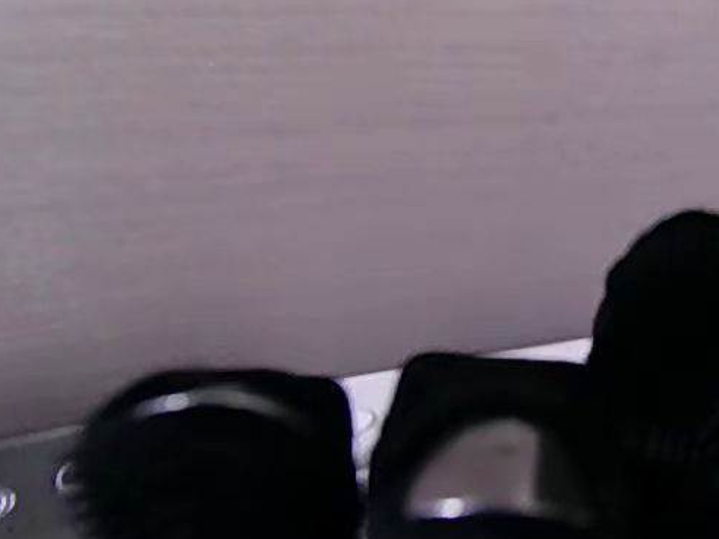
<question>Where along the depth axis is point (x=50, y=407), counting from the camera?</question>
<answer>It's roughly 0.370 metres from the lens.</answer>
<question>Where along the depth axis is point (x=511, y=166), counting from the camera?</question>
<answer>It's roughly 0.271 metres from the lens.</answer>
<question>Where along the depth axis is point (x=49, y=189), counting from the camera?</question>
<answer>It's roughly 0.253 metres from the lens.</answer>
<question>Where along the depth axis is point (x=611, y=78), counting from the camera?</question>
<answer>It's roughly 0.239 metres from the lens.</answer>
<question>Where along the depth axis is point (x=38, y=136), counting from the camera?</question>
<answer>It's roughly 0.234 metres from the lens.</answer>
